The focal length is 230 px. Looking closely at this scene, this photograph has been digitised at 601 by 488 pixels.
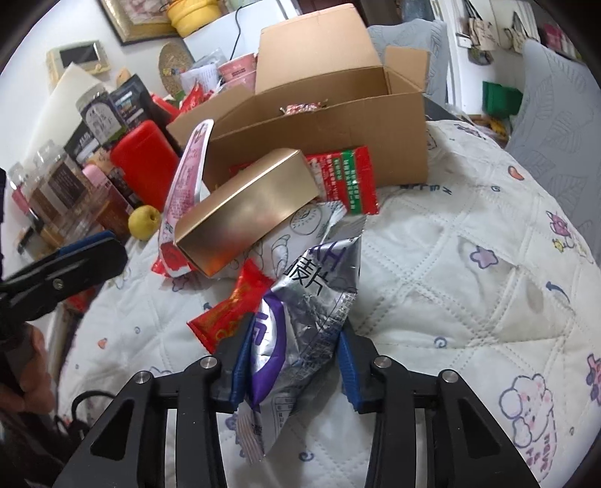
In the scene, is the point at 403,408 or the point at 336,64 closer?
the point at 403,408

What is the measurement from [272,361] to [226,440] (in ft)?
0.28

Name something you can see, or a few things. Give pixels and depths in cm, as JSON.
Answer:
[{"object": "open cardboard box", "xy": [331, 113], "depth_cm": 14.7}, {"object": "gold box", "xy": [248, 207], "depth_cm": 14.2}, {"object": "small red packet", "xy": [233, 308], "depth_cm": 13.1}, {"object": "pink cone-shaped pouch", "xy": [185, 188], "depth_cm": 18.7}]

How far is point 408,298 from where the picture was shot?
5.08 inches

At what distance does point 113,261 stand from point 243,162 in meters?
0.15

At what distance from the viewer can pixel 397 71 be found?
184 millimetres

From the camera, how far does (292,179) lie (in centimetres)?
14.6

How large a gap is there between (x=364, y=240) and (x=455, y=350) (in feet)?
0.34

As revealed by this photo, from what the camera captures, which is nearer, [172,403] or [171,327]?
[172,403]

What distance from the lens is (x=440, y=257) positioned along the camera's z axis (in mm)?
137

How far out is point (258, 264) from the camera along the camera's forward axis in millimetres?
156

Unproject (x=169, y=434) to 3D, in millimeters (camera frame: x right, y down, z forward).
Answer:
(-96, 134, 116)

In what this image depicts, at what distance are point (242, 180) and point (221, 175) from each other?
0.09 meters

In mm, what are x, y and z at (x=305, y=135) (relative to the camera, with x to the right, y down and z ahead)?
(8, -97, 168)

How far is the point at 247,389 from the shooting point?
0.08m

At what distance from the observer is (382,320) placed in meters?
0.13

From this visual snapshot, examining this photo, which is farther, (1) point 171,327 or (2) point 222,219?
(1) point 171,327

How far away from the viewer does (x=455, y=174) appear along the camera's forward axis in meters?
0.18
